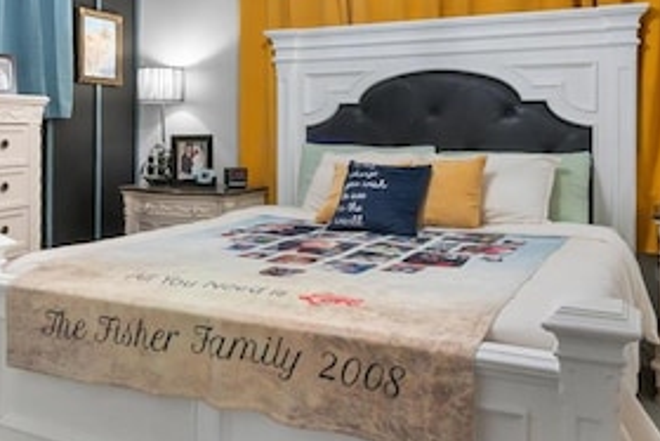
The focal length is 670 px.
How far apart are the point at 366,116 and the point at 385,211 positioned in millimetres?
980

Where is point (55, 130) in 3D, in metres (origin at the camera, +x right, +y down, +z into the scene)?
(-1.69, -0.57, 4.09)

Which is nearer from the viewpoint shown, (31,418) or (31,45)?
(31,418)

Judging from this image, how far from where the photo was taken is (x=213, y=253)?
7.86ft

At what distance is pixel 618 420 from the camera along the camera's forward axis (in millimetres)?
1407

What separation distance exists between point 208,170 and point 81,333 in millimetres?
2410

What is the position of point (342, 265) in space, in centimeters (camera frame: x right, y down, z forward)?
(4, 13, 225)

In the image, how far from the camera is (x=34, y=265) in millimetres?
2199

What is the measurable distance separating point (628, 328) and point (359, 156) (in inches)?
88.8

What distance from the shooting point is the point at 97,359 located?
195cm

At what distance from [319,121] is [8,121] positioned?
5.36 feet

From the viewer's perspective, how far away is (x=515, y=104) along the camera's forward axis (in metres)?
3.42

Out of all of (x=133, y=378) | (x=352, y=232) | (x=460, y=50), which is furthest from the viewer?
(x=460, y=50)

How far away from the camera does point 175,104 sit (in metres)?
4.55

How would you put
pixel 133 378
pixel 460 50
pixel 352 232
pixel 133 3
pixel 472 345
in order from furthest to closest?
pixel 133 3, pixel 460 50, pixel 352 232, pixel 133 378, pixel 472 345

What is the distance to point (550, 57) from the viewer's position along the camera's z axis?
330 centimetres

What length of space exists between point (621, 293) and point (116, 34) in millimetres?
3563

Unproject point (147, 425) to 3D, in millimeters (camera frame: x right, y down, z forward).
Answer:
(-506, 551, 1964)

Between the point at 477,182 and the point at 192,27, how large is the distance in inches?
94.0

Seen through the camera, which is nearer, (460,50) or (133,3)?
(460,50)

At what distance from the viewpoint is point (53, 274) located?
2105 millimetres

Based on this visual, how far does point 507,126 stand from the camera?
11.3ft

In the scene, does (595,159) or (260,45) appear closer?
(595,159)
